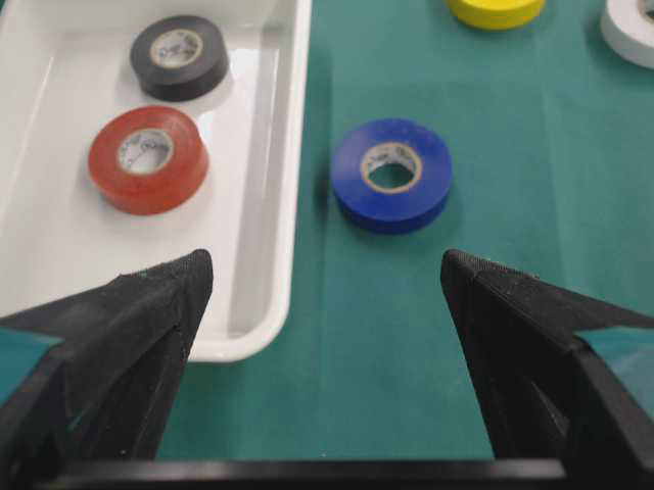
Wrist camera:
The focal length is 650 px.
Q: Compare the depth of the spot at (261, 216) and the spot at (113, 333); which is closer to the camera?
A: Comparing how far the spot at (261, 216) and the spot at (113, 333) are from the camera, the nearer is the spot at (113, 333).
Q: Camera distance of the spot at (633, 436)?
A: The estimated depth of the spot at (633, 436) from the camera is 8.7 cm.
Q: What is the distance between the camera and the spot at (223, 438)?
A: From the lens, the spot at (223, 438) is about 35.1 cm away.
Q: Which is further off, the spot at (622, 270) or the spot at (351, 86)?
A: In this photo, of the spot at (622, 270) and the spot at (351, 86), the more distant one is the spot at (351, 86).
Q: The spot at (377, 178): less than 20 cm from camera? True or false?
A: false
